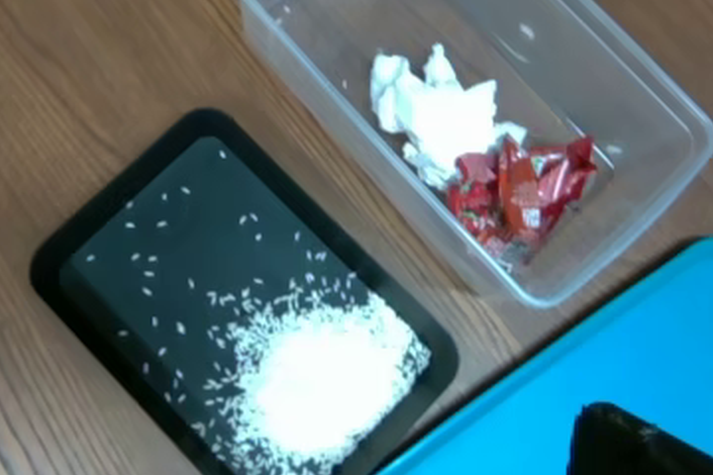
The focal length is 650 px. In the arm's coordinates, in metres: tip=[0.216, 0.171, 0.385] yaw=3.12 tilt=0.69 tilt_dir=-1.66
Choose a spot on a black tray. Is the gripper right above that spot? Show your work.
Black tray: at (201, 196)
Spot straight below the gripper: (233, 364)
Gap right in the picture ≈ -0.029 m
Gap up in the picture ≈ 0.126 m
Picture right, in the arm's axes = (cos(yaw), sin(yaw)) = (cos(3.12), sin(3.12)) = (-1.000, 0.022)
Picture up, in the arm's axes = (-sin(yaw), cos(yaw)) = (-0.022, -1.000)
Move = gap right × picture right + gap up × picture up = -0.029 × (-1.000, 0.022) + 0.126 × (-0.022, -1.000) = (0.026, -0.127) m
New position = tip + move = (0.216, 0.171) + (0.026, -0.127) = (0.242, 0.044) m
Length of the move = √(0.026² + (-0.127)²) = 0.130 m
Lined up (within 0.02 m)? 0.130 ≥ 0.02, so no
